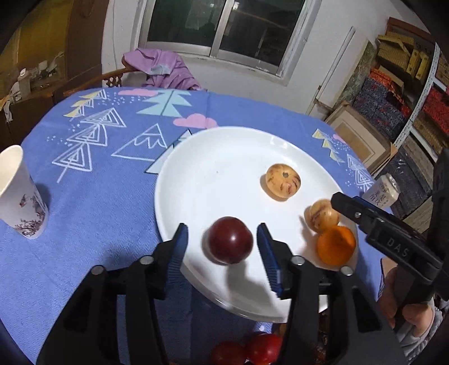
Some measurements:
Operator: Is the breadth of the pale tan fruit at pixel column 283, row 180 smaller than 0.02 meters? Return a boolean.
Robot: False
Operator: How far is the orange from where the picture was taken? Measure in m.
Robot: 0.142 meters
Operator: Determine the distance from the orange at pixel column 336, row 245 to the pale tan fruit at pixel column 283, row 180. Measure in m.
Robot: 0.098 meters
